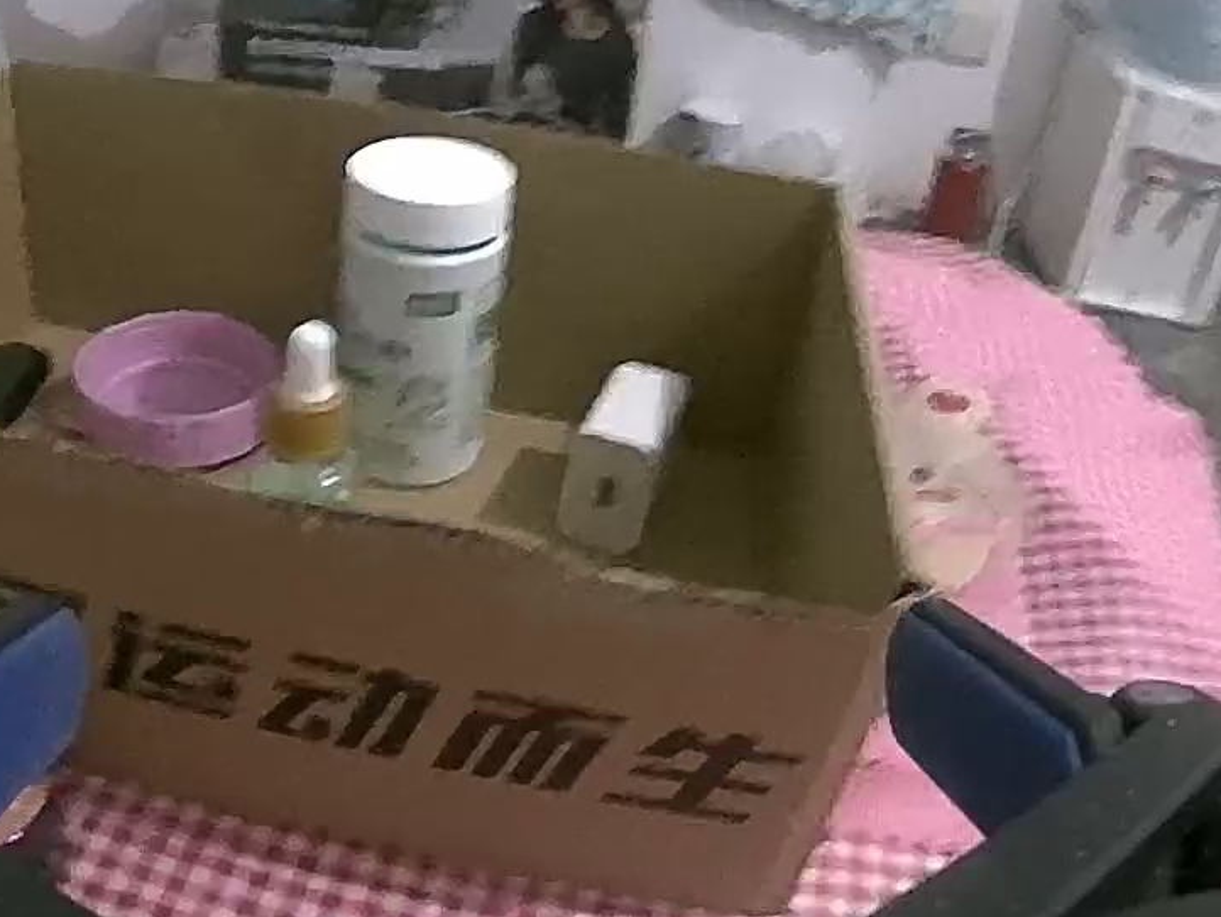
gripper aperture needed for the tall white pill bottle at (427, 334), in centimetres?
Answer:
approx. 5.2cm
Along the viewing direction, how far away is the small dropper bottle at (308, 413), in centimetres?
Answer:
approx. 39.0cm
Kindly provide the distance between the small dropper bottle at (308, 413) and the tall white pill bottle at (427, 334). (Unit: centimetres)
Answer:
approx. 4.9cm
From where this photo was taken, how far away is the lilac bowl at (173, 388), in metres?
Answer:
approx. 0.446m
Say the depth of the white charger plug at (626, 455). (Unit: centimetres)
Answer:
approx. 40.2cm
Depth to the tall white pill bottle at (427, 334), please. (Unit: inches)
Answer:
approx. 16.2in
